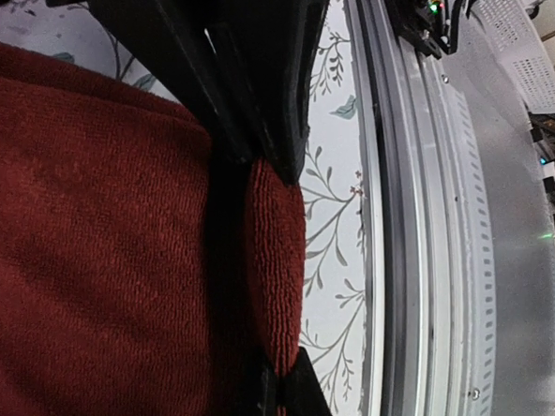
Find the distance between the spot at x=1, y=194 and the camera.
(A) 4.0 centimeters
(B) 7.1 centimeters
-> B
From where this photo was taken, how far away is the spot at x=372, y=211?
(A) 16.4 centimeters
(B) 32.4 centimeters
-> A
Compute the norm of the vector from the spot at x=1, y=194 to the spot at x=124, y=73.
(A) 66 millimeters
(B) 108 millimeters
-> A
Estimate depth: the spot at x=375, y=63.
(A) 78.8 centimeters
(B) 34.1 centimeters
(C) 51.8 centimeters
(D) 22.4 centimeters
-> D
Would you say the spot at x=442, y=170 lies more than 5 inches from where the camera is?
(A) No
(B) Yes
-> B
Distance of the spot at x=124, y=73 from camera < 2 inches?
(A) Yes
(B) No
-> B
